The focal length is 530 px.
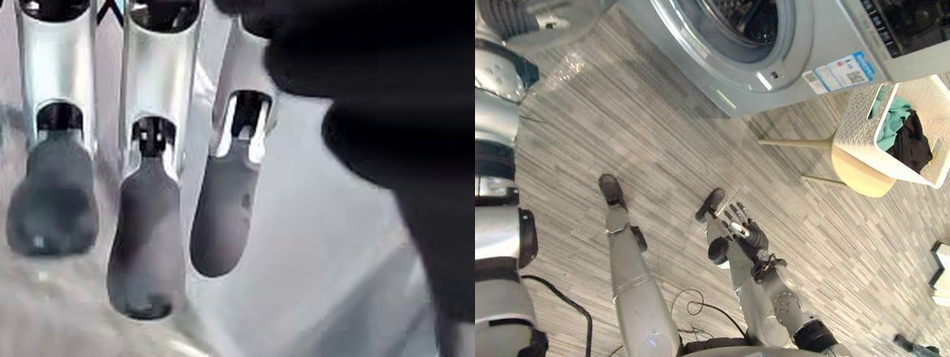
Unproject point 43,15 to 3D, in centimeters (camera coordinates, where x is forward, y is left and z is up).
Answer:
(11.1, 4.2, 3.5)

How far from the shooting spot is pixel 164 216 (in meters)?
0.137

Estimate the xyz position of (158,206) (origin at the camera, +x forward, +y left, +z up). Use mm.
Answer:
(137, 20, -7)

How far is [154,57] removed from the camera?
0.111m

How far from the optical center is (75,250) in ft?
0.381

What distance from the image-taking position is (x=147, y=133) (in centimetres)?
13.3

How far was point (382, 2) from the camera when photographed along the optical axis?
0.046 meters

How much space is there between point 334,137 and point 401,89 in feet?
0.037

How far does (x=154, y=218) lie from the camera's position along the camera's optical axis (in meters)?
0.136

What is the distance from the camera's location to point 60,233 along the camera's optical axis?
0.110m

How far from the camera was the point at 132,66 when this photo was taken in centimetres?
11.7

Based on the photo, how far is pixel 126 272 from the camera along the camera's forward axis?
0.133 m

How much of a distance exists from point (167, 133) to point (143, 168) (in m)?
0.014

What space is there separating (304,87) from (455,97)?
1.4cm

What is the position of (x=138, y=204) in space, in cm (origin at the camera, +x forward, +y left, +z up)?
(13.6, 2.5, -0.7)
